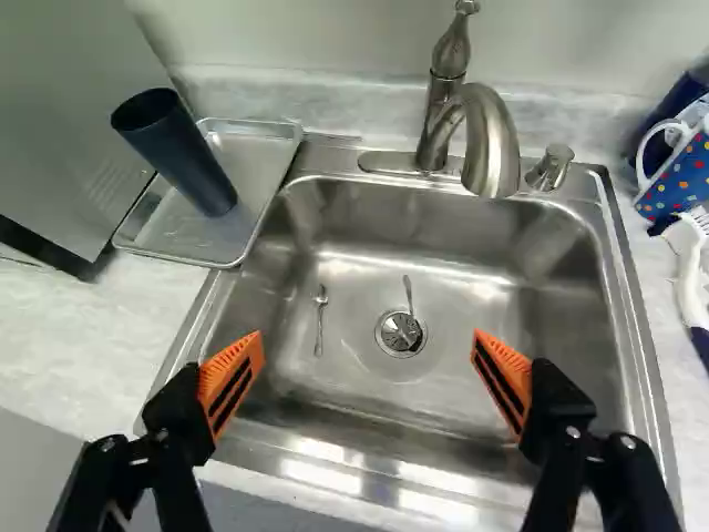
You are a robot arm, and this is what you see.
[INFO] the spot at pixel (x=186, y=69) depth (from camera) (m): 0.500
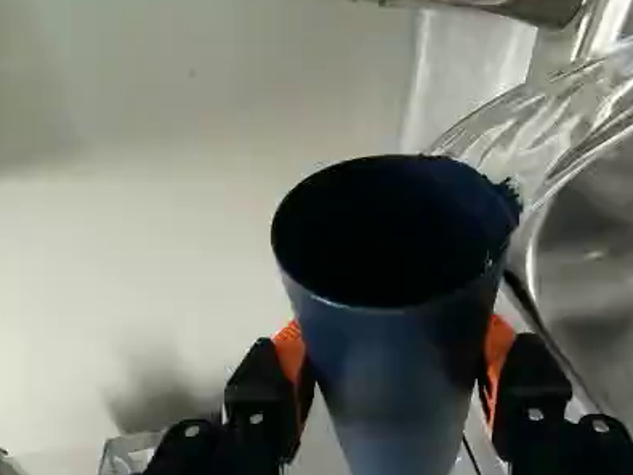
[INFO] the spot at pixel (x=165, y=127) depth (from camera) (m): 0.409
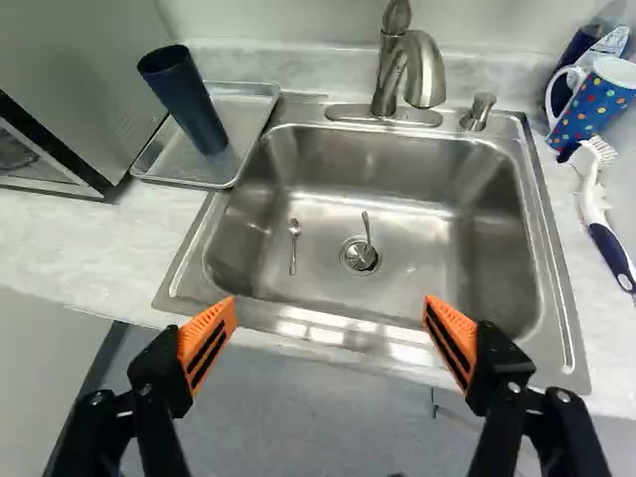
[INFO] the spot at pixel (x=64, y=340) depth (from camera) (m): 0.969
